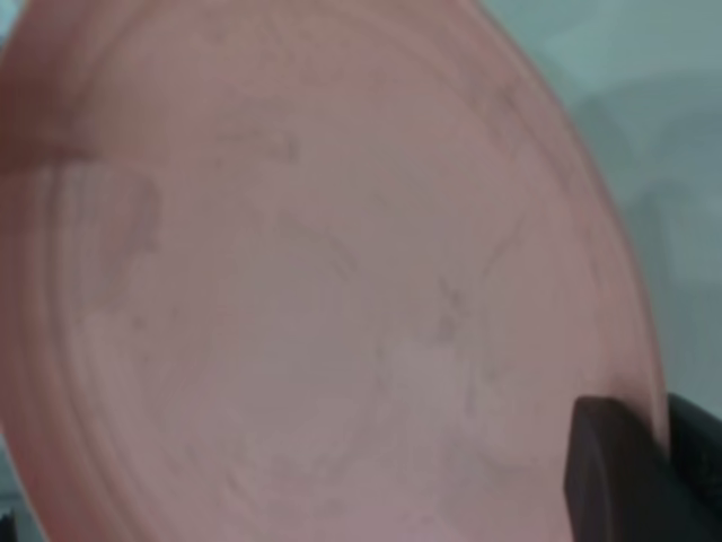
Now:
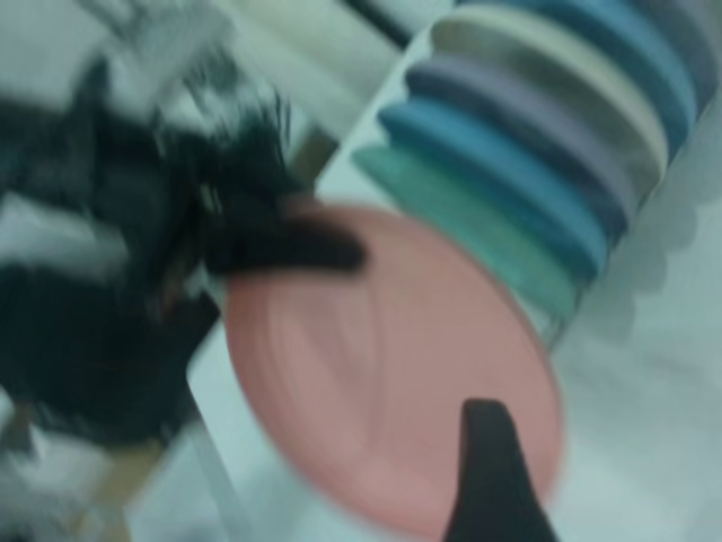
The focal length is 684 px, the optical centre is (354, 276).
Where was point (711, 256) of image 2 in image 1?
out of view
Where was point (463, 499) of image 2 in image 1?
on the gripper
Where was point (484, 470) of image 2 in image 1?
on the gripper
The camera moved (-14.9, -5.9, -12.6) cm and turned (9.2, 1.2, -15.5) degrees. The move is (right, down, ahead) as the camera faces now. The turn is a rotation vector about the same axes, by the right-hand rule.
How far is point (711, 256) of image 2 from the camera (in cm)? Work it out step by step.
In image 1: out of view, so can't triangulate
Depth ≈ 45.3 cm
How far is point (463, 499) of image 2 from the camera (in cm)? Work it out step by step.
In image 1: it moves with the camera, so can't triangulate
Depth ≈ 9.2 cm
